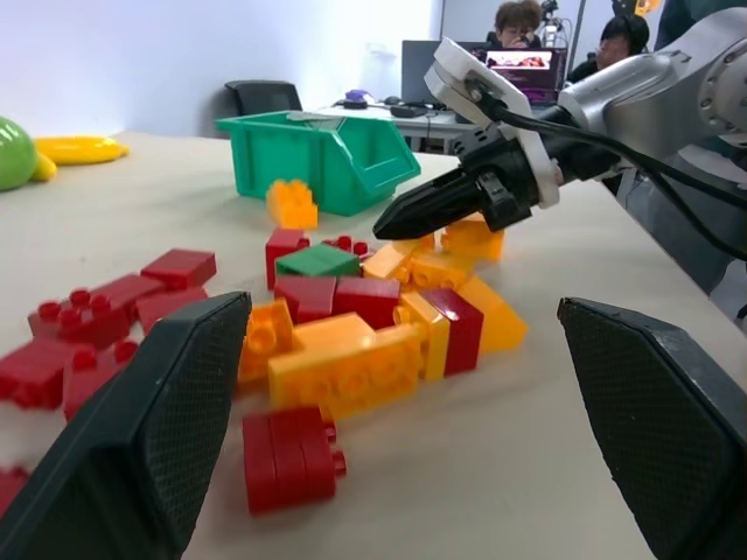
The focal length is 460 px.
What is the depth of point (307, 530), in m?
0.15
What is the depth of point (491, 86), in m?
0.27
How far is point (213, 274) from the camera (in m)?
0.31
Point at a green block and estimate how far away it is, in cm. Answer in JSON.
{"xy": [320, 259], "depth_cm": 27.6}
